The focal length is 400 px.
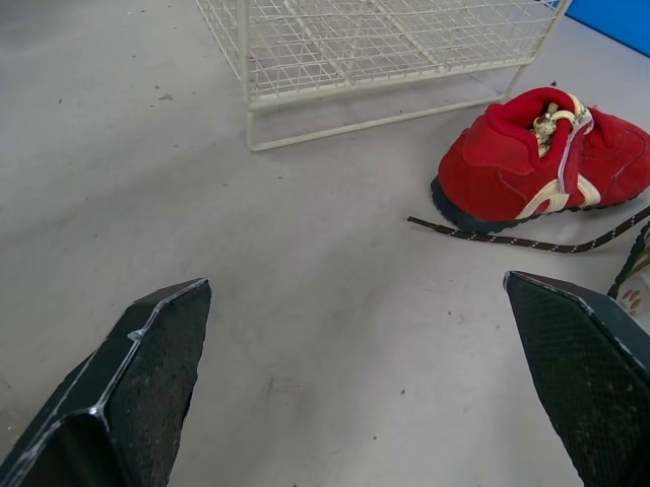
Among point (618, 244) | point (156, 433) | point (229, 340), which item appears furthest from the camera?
point (618, 244)

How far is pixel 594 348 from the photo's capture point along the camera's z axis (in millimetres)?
68

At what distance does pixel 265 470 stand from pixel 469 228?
0.162m

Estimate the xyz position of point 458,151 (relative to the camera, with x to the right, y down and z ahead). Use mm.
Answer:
(72, -50, 216)

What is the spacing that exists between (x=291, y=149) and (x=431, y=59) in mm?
148

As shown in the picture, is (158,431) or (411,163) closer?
(158,431)

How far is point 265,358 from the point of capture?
169 mm

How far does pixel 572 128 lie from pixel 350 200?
12.4 cm

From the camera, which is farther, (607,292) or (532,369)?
(607,292)

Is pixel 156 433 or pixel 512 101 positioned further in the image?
pixel 512 101

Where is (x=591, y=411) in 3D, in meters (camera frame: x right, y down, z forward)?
(0.046, 0.029, 0.069)

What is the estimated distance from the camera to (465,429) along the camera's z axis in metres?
0.163

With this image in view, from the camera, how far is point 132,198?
0.206m

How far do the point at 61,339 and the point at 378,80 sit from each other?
22.8 cm

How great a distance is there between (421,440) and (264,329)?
0.079 meters

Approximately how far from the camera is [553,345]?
81 mm

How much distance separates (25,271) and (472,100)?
29.8 centimetres

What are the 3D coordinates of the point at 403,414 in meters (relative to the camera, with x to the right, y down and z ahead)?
(0.032, 0.070, 0.164)

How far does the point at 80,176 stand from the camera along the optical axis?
0.689 feet

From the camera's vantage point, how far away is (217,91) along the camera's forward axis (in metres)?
0.264

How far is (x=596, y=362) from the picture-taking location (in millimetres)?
68

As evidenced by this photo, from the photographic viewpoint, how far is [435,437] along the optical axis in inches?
6.28

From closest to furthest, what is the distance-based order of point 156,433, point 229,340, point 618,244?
point 156,433 < point 229,340 < point 618,244
